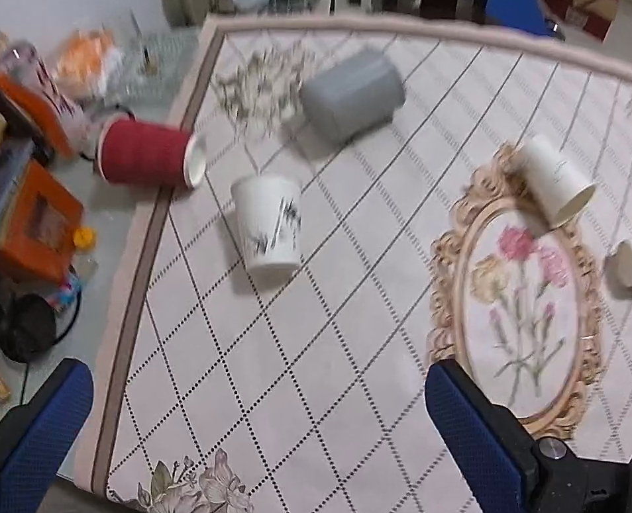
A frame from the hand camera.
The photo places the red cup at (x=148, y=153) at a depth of 16.3 inches.
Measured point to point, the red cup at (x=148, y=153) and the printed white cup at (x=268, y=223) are 6.5 inches apart.
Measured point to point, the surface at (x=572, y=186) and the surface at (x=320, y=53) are 15.3 inches apart.
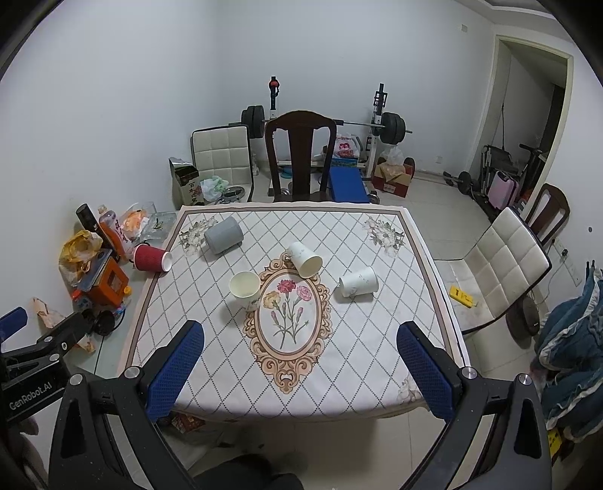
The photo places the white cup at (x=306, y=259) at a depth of 23.7 inches.
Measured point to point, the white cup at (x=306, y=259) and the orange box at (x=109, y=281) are 23.4 inches apart.
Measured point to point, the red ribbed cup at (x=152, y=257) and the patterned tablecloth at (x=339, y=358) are 23.5 inches apart.
